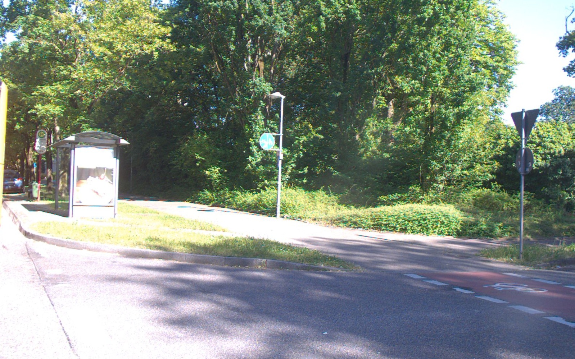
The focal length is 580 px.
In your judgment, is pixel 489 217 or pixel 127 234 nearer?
pixel 127 234

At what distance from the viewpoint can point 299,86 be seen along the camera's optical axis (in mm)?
37429

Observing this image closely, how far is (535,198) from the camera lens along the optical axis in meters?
21.4

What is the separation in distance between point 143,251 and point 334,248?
15.1 ft

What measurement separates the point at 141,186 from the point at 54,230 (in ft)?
96.7

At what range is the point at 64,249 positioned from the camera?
12.0 metres

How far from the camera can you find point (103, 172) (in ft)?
62.1

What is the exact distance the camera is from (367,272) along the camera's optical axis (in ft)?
33.9

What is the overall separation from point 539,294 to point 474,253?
16.7 feet

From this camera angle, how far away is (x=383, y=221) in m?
18.5

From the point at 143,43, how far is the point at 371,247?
14157mm

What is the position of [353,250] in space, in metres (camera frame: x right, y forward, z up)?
(1.51, 13.41, -1.55)

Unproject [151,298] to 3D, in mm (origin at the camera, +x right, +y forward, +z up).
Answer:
(-1693, 7228, -1422)

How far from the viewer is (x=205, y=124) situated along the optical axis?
35.7 meters

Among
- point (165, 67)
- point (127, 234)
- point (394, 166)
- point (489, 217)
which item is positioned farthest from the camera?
point (165, 67)

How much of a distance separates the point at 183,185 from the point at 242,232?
68.5 feet

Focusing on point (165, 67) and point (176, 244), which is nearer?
point (176, 244)

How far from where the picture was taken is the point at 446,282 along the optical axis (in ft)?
30.9

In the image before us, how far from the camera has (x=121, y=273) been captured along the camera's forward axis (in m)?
9.14

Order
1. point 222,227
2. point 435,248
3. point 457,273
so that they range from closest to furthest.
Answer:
point 457,273
point 435,248
point 222,227

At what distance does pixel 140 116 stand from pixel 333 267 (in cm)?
3017

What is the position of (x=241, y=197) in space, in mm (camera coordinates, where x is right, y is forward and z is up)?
(-2078, 26279, -780)
